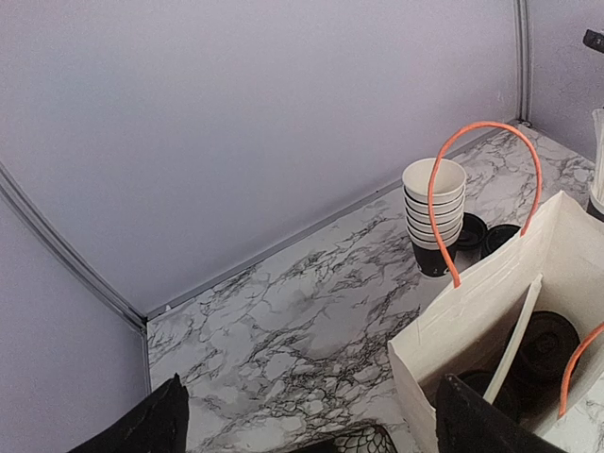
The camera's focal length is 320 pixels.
The distance from the camera to pixel (144, 136) is 18.7 in.
The distance separating the white straw near (518, 334) and the bag near (472, 302) is roughly 3.0 in.
The range from the camera to the white straw near (518, 334) is 9.6 in.
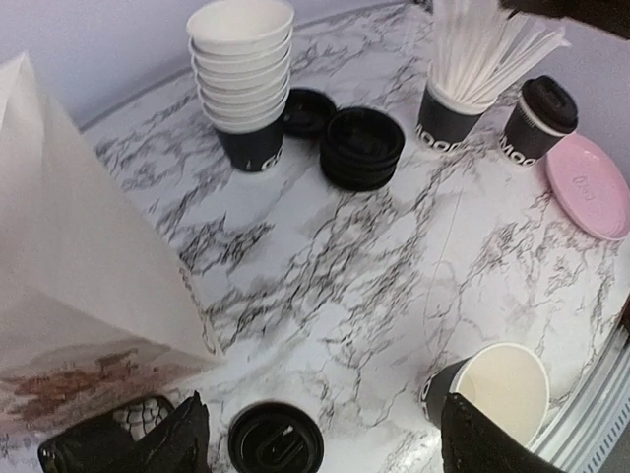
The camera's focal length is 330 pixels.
The distance from the camera to the loose lid near (276, 440) is 10.4 in.
The distance separating the lidless cup near (497, 389) and the loose lid near (276, 440) is roughly 7.9 in.
The range from the camera to pixel (535, 346) is 12.5 in.
